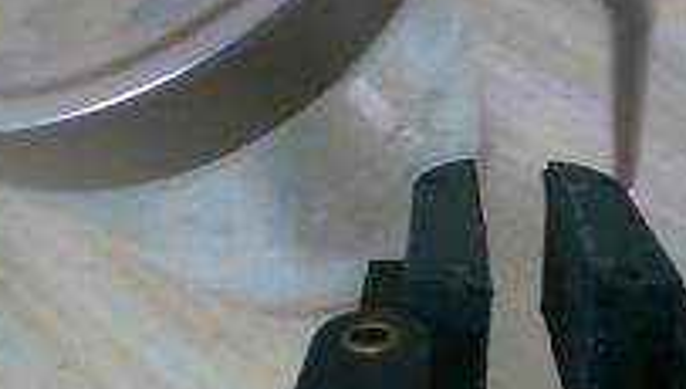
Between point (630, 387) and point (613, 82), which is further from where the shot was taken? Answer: point (613, 82)
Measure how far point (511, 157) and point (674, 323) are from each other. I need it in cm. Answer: 8.6 cm
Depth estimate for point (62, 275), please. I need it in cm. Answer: 17.2 cm
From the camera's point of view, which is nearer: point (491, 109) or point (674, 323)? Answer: point (674, 323)
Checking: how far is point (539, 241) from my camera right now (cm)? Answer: 14.6 cm
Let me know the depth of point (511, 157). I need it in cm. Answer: 15.5 cm
